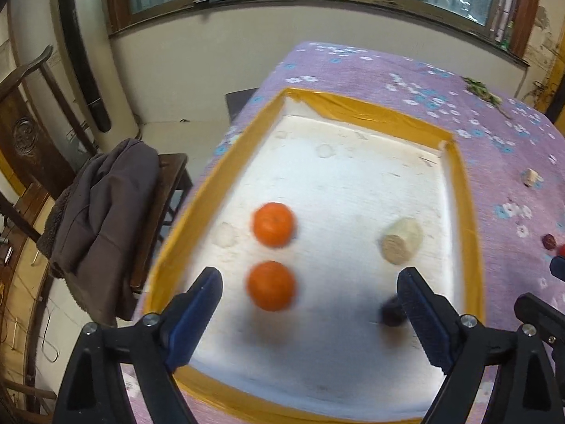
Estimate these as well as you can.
**Question:** How far back from the lens is the purple flowered cloth at column 514, row 214?
**Answer:** approx. 23.5 centimetres

**Question:** Check whether the width of the orange at column 272, row 287 is under 2.1 centimetres.
**Answer:** no

**Question:** i need the depth for the orange at column 272, row 287
**Answer:** approx. 14.6 centimetres

